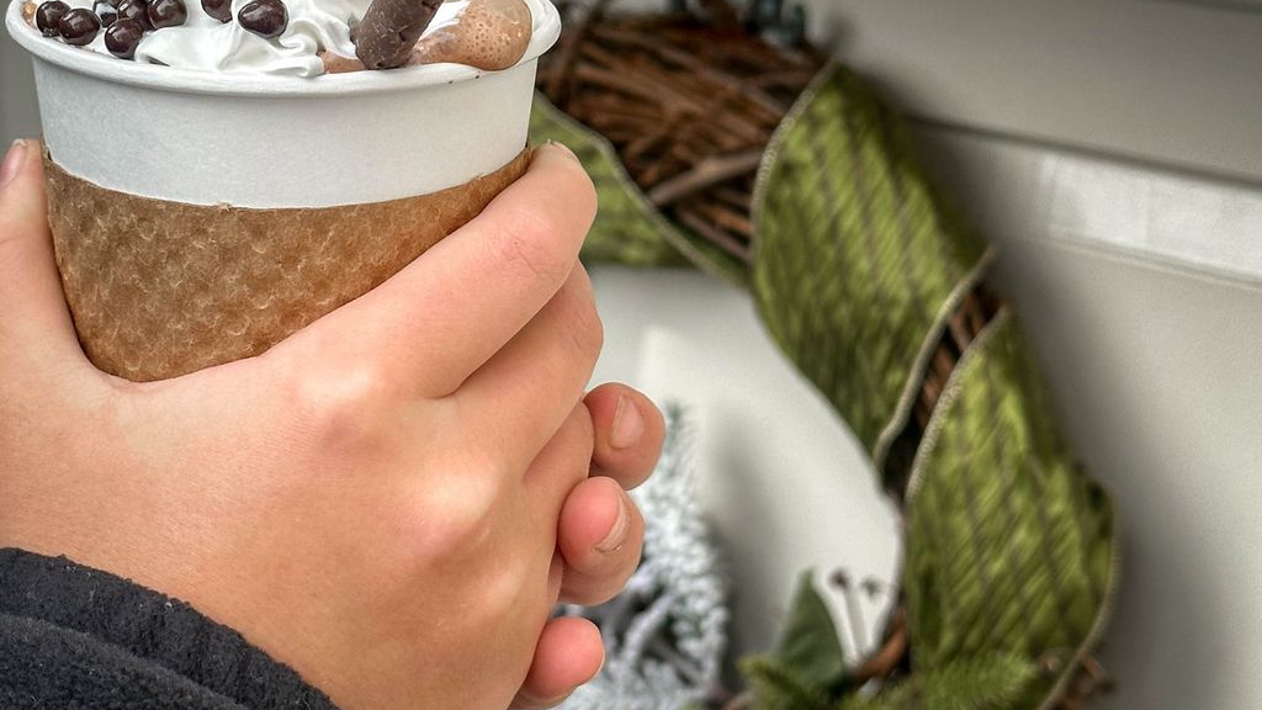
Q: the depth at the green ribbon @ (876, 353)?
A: Approximately 101.2 cm.
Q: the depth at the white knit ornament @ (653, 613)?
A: Approximately 112.0 cm.
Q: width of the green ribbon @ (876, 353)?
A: 6.5 cm wide.
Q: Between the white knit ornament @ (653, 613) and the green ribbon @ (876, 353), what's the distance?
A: Estimated: 16.2 cm.
